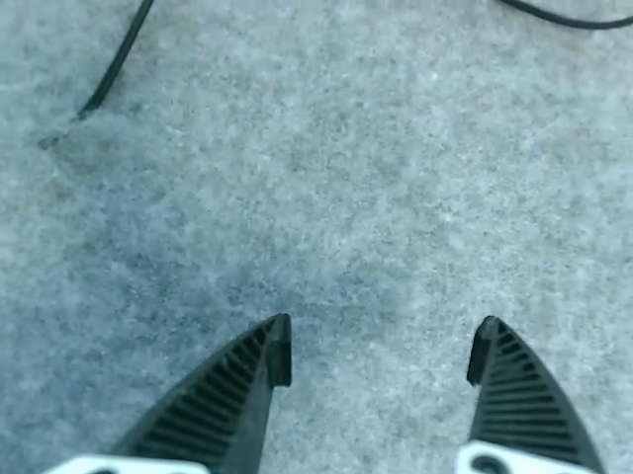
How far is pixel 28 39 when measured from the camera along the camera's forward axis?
182 mm

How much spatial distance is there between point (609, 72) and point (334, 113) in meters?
0.129

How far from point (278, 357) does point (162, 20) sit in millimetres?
153

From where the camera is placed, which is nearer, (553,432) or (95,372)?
(553,432)

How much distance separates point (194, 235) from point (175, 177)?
0.96 inches

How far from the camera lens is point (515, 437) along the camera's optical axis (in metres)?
0.083

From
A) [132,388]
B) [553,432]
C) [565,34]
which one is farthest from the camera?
[565,34]

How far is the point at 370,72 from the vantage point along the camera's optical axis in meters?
0.192

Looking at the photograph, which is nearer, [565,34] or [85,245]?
[85,245]

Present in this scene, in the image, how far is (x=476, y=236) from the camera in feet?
0.579

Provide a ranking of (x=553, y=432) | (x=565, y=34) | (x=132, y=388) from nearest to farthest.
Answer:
(x=553, y=432)
(x=132, y=388)
(x=565, y=34)

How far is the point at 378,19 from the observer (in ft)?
0.657

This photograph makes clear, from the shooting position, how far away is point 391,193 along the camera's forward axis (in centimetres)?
17.8

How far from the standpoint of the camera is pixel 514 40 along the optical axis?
0.670 ft

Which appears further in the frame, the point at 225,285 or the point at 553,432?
the point at 225,285

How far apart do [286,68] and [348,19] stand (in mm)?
38

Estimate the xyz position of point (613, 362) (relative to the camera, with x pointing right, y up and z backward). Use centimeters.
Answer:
(11.2, -4.9, -16.7)

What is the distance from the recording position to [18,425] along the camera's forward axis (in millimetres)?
145

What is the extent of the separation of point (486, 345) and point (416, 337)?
55 millimetres

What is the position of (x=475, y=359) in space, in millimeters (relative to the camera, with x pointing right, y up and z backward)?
(41, -32, -114)

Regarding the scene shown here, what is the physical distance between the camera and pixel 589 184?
0.187 m

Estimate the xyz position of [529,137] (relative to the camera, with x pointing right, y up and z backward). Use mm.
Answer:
(92, 40, -191)

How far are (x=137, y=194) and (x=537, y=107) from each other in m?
0.170
